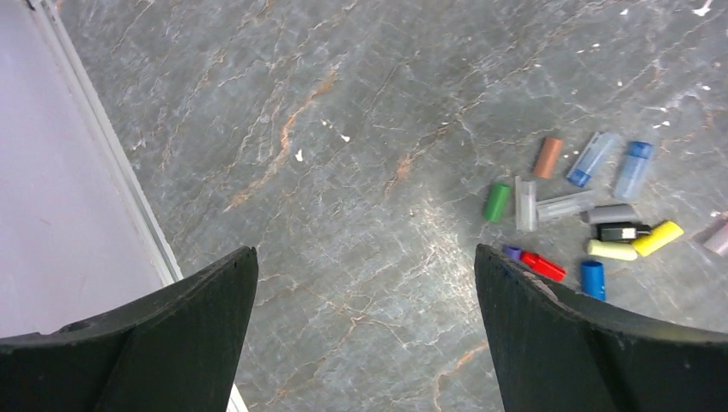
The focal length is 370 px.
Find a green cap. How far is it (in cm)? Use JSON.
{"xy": [499, 189], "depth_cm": 29.4}
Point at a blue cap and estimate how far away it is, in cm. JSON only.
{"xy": [592, 268], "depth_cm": 28.2}
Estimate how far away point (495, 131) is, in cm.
29.5
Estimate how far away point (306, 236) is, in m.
0.353
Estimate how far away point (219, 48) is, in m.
0.343
